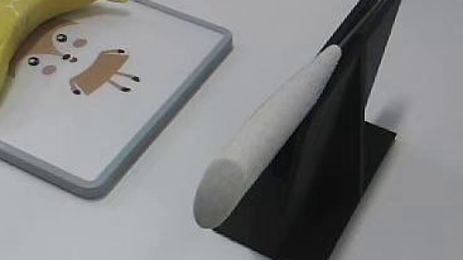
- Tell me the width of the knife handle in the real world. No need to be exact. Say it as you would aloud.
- two centimetres
